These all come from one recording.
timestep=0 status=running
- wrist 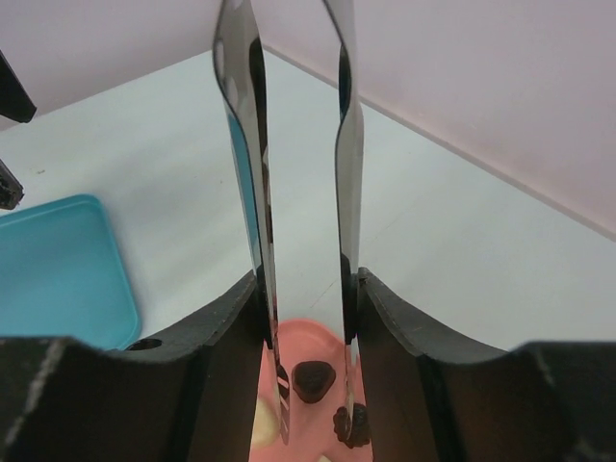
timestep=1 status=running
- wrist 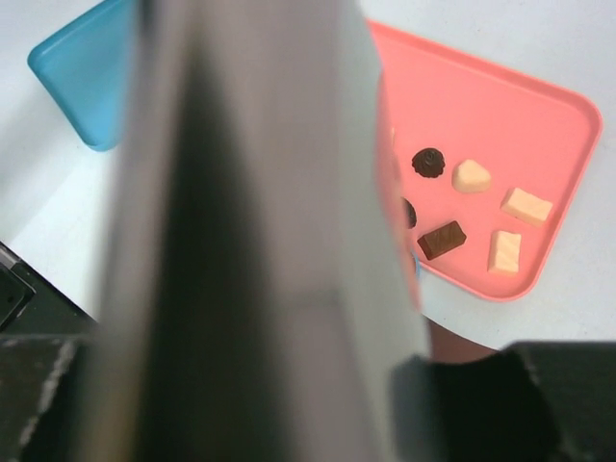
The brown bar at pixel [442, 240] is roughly 21mm across.
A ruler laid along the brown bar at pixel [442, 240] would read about 37mm.
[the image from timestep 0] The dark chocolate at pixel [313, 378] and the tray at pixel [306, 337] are 38mm apart.
